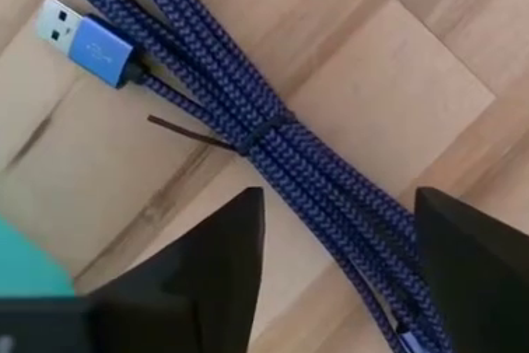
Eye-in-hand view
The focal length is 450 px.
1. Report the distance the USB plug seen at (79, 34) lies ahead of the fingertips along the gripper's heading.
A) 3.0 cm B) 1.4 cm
A) 3.0 cm
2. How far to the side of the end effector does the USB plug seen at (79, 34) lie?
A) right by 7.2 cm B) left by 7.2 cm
B) left by 7.2 cm
